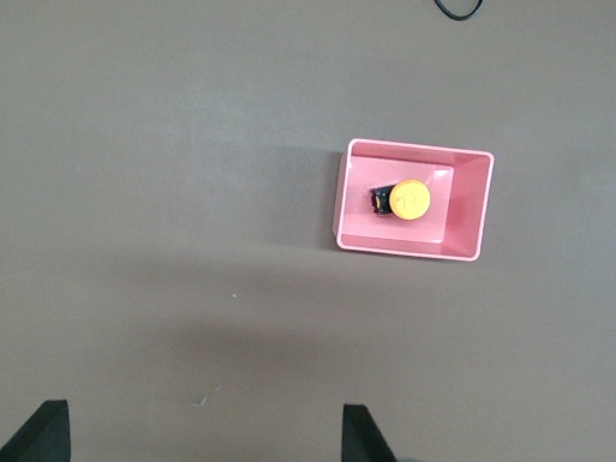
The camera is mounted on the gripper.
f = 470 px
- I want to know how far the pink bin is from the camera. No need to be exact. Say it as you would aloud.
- twenty inches
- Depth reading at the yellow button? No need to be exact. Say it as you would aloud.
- eighteen inches
